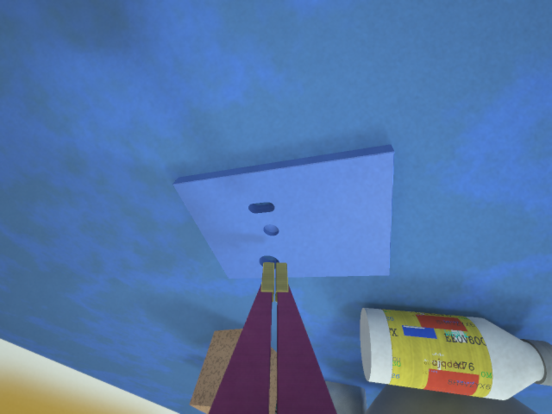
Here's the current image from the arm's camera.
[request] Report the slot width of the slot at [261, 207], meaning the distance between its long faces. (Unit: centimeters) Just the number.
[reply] 0.8
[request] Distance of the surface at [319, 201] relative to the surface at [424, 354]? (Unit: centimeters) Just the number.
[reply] 14.3
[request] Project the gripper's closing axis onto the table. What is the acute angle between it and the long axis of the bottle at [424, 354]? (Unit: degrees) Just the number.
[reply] 7
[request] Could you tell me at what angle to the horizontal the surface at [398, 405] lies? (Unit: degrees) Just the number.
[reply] 51
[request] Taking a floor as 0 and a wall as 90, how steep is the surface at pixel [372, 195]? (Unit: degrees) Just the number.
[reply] 0
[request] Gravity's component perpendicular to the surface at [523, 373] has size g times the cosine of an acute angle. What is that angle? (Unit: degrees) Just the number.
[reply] 52
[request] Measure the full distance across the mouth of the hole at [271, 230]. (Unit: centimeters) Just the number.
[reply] 1.1
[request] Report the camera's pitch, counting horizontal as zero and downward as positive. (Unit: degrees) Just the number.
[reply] 50
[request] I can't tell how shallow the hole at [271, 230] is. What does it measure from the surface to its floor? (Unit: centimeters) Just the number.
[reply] 0.4
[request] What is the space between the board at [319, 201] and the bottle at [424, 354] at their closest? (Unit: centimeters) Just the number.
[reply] 4.3
